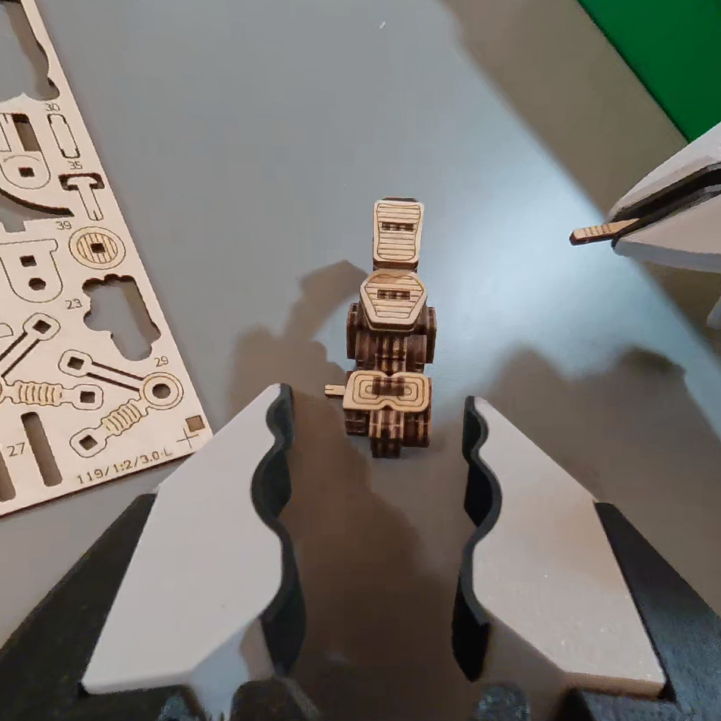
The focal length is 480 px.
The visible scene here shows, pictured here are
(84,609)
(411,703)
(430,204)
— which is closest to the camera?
(84,609)

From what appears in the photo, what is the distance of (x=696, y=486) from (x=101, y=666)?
0.244m

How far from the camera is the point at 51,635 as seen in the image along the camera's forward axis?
6.4cm

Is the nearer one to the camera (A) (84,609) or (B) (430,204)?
(A) (84,609)

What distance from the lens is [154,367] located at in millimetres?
143

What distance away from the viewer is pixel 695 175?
12.5 cm

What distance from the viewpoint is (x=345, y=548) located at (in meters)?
0.141

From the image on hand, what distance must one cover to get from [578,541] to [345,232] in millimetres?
147

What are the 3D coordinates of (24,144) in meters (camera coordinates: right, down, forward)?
(-0.098, -0.060, 0.160)

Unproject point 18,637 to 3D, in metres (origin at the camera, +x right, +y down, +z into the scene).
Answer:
(-0.048, 0.039, 0.064)

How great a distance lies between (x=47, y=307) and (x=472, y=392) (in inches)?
5.43

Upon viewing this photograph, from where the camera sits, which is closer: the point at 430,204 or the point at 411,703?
the point at 411,703

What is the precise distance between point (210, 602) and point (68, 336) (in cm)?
9.9

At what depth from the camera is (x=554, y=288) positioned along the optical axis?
22.6 cm

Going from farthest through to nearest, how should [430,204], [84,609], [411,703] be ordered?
[430,204] → [411,703] → [84,609]

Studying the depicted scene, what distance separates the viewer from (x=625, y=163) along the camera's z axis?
295 mm

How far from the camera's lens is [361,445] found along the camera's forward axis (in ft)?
0.516

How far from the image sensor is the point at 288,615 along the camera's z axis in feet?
0.223

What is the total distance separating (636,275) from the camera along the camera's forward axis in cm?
25.6

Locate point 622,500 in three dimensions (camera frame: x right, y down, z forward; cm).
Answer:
(11.1, 6.0, 18.9)

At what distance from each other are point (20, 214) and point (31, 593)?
10.5 centimetres
